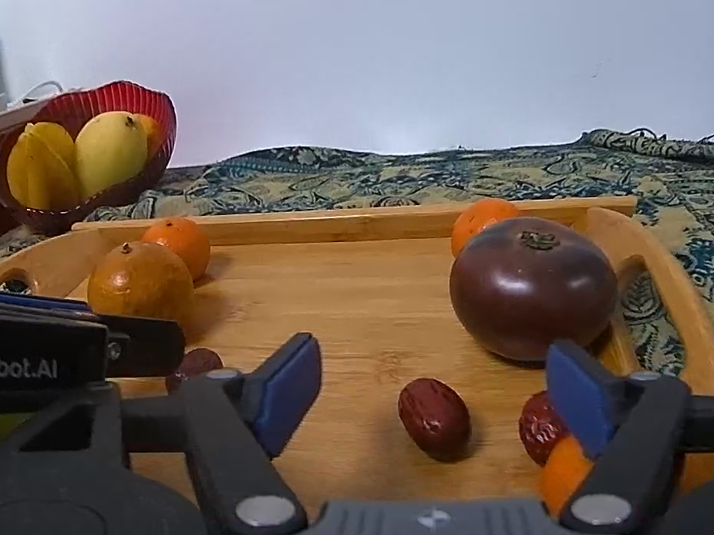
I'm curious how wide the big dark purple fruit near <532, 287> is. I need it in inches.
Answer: The width across the big dark purple fruit near <532, 287> works out to 2.6 in.
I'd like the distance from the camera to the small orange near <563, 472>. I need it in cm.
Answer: In this image, the depth of the small orange near <563, 472> is roughly 13.3 cm.
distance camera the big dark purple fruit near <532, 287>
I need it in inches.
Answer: Seen from the camera, the big dark purple fruit near <532, 287> lies at a depth of 7.9 in.
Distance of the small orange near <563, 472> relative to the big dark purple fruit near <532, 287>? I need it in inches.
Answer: Between the big dark purple fruit near <532, 287> and the small orange near <563, 472>, the distance is 3.1 in.
